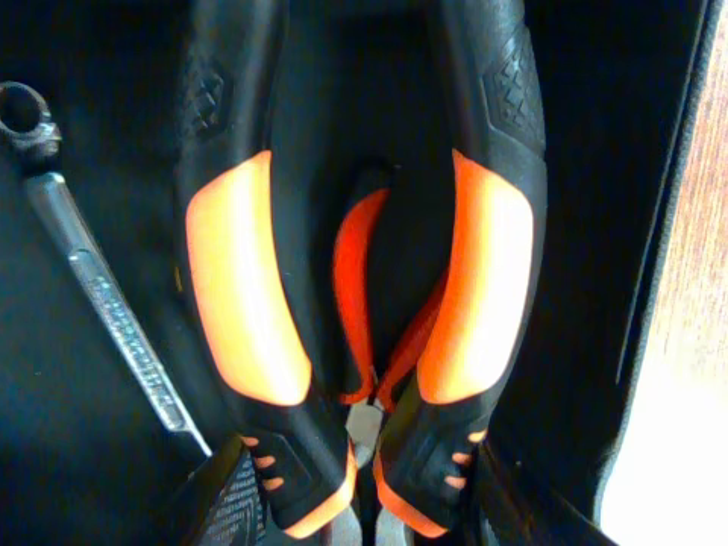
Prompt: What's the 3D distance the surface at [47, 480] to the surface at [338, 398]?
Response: About 10.8 centimeters apart.

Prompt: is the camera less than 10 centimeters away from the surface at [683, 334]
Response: Nope

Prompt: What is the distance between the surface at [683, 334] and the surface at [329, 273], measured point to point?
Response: Estimated: 14.5 centimeters.

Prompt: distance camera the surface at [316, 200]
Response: I'd estimate 15.7 centimeters.

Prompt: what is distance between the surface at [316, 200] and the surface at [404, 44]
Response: Somewhere around 5.3 centimeters.

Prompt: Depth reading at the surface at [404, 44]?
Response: Somewhere near 14.5 centimeters.

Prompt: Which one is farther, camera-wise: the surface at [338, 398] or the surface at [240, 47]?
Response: That would be the surface at [338, 398].

